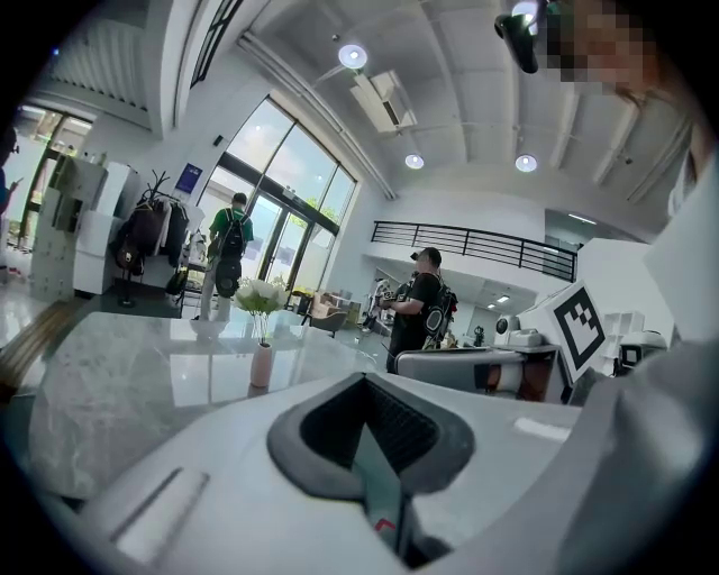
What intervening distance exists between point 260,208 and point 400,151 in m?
4.50

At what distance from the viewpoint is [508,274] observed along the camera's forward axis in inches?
138.40

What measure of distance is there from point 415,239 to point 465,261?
61.38 inches

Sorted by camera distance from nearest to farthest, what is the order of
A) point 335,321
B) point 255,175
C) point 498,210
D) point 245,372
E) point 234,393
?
point 234,393
point 245,372
point 335,321
point 255,175
point 498,210

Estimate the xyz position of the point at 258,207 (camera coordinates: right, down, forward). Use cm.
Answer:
(-216.8, -171.5, 305.1)

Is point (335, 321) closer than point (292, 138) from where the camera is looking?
Yes

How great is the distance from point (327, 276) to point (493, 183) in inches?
224.91

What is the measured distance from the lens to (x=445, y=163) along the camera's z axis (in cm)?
439.0

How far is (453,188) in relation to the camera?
449.7 cm

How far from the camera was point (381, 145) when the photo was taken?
4410 millimetres

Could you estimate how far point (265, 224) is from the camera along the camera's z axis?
10.721ft

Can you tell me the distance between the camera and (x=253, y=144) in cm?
241.4

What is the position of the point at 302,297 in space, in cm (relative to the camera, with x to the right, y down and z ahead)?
(-144.4, 20.7, 399.5)

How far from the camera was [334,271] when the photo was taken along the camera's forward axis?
182.72 inches

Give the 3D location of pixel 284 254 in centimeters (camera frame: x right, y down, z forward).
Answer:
(-182.8, -81.0, 376.8)

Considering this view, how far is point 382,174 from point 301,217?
10.276 feet

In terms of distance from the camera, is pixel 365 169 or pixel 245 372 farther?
pixel 365 169

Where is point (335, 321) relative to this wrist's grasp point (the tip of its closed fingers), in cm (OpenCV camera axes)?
(-32.3, 33.7, 184.7)

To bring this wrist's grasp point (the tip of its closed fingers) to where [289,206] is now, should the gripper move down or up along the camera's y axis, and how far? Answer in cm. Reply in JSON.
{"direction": "up", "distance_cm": 193.8}

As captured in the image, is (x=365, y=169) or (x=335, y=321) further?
(x=365, y=169)

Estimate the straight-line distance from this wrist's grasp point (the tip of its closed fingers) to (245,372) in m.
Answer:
0.55

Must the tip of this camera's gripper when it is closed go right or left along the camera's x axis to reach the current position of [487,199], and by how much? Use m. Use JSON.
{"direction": "right", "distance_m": 3.628}

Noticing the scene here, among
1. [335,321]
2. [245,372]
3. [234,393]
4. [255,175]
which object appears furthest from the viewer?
[255,175]

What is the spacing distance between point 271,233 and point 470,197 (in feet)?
18.07

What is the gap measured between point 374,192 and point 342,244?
222.5 cm

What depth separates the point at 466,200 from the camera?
4259 mm

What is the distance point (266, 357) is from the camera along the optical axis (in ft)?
1.34
